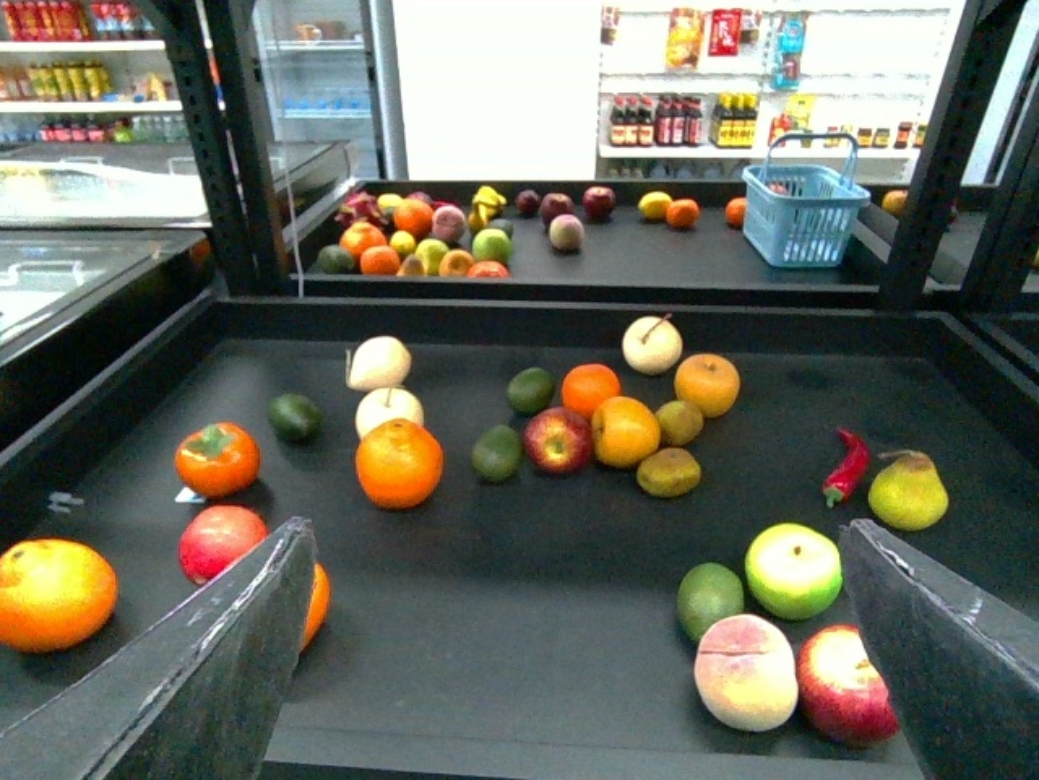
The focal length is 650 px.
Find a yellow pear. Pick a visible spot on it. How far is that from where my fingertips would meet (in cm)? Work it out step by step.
Where the fingertips would meet: at (570, 543), depth ≈ 10.0 cm
Yellow pear: at (909, 493), depth ≈ 66.3 cm
Forward = object depth - fingertip depth = 66.3 - 10.0 = 56.3 cm
Right of the fingertips ≈ 39.6 cm
Down from the fingertips ≈ 7.6 cm
Distance = √(forward² + right² + down²) = √(56.3² + 39.6² + 7.6²) = 69.3 cm
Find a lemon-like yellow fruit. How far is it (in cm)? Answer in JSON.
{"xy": [655, 205], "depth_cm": 166.6}
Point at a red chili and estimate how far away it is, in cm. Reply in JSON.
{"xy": [844, 465], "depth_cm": 75.6}
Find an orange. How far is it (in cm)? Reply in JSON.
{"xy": [401, 462], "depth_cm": 68.7}
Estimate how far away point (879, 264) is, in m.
1.250
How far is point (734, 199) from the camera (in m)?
1.660
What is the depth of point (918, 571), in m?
0.085
